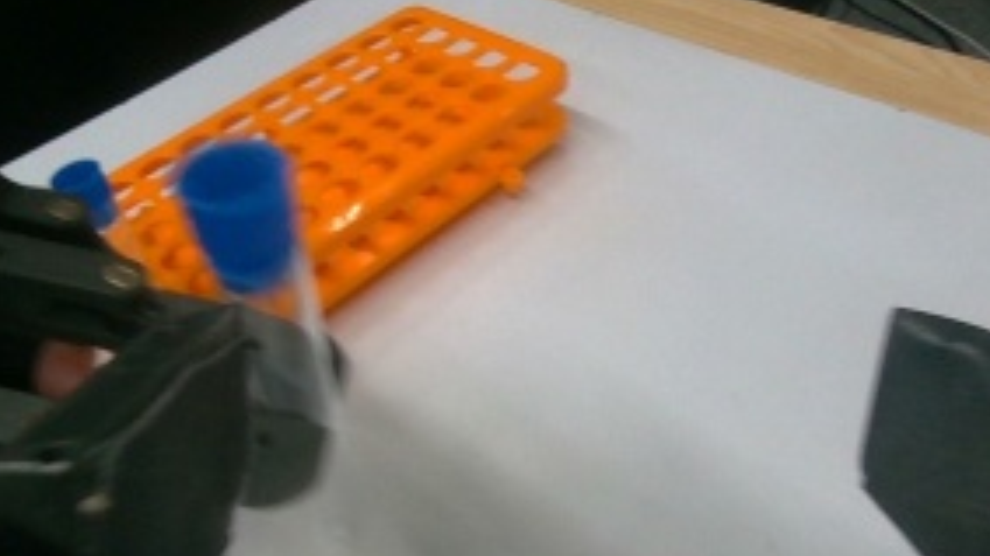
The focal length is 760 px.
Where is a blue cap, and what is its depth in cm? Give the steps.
Pixel: (239, 176)
Opposite edges: (230, 146), (248, 292)
Size in the image = √((248 − 230)² + (292 − 146)²) = 147 px
Real size ≈ 2.1 cm
Depth = focal length × real size / size in the image = 760 × 2.1 / 147 = 10.9 cm
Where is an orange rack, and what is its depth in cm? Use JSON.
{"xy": [414, 120], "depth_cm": 35.5}
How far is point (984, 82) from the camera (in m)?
0.423
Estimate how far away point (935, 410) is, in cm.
7.7
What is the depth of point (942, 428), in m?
0.076
